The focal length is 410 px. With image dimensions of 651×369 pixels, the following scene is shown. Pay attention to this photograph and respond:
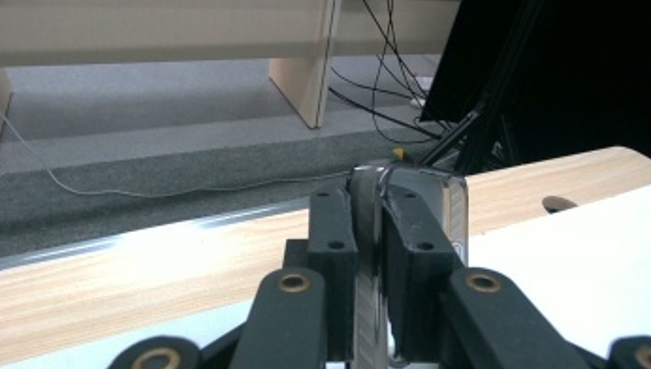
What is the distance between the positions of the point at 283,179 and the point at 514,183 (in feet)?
3.577

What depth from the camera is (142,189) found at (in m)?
1.381

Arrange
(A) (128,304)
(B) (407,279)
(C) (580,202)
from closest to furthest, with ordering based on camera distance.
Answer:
(B) (407,279), (A) (128,304), (C) (580,202)

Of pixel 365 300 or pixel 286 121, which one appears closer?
pixel 365 300

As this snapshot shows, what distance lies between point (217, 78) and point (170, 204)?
38.64 inches

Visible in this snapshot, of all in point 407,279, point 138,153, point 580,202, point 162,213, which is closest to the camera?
point 407,279

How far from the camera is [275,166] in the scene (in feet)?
5.140

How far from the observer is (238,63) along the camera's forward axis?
229.6cm

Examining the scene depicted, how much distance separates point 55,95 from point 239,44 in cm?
95.1

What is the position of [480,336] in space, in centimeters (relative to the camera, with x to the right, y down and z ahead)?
(2.2, 2.2, 5.8)

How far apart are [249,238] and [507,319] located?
1.068 ft

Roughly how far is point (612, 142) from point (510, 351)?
133.9cm

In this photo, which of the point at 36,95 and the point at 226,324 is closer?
the point at 226,324

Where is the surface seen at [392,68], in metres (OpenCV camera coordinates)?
(0.312, -0.540, 1.913)

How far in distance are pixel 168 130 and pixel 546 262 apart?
1.587m

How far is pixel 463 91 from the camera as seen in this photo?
148.2 cm

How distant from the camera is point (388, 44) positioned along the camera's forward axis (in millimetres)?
1642

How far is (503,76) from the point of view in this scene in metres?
1.350

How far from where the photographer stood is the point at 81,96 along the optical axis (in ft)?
5.959

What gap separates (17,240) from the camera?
116.4 cm

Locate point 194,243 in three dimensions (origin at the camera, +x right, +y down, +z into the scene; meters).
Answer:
(-0.114, 0.052, 0.356)

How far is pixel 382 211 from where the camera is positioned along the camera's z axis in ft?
0.335

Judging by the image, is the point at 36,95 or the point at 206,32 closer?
the point at 206,32
